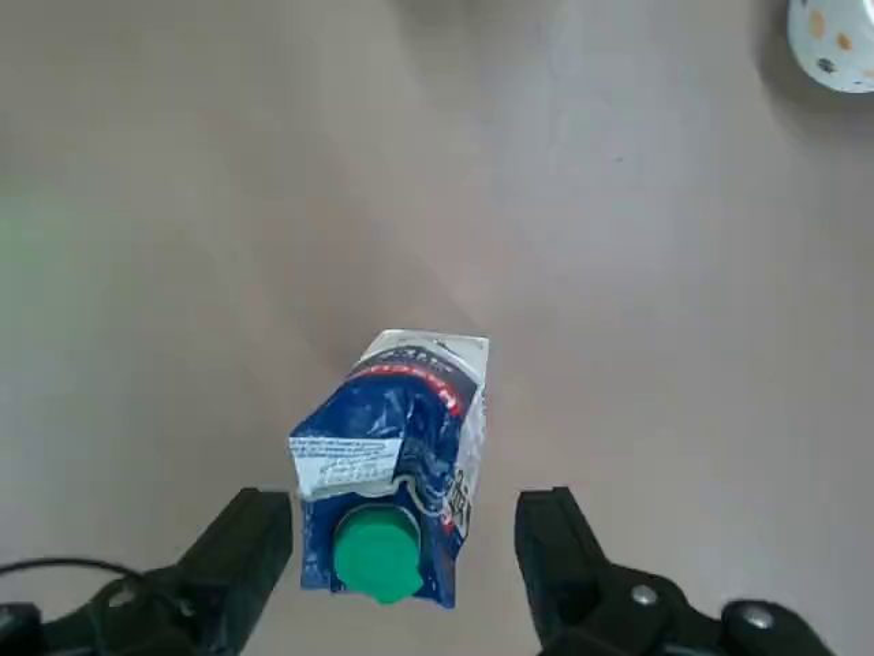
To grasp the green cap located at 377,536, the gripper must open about 0.029 meters.
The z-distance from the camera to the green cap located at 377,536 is 0.176 meters.
